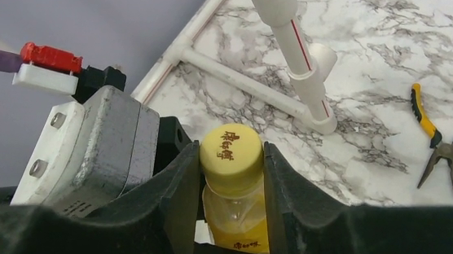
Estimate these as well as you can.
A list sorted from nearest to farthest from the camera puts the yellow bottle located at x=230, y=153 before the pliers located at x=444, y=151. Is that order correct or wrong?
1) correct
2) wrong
1)

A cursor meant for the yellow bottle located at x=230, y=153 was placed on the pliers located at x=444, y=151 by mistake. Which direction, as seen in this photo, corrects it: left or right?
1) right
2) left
2)

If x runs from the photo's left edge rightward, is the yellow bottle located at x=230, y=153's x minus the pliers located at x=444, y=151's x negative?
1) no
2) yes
2)

